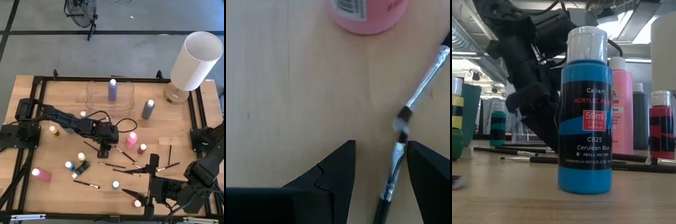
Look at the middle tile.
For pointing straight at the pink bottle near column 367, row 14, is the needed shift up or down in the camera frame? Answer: Up.
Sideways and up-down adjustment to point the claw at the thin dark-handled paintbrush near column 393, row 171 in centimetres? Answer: 0.6 cm right / 1.1 cm down.
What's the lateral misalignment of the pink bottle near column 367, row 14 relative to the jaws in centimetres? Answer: 0.8 cm left.
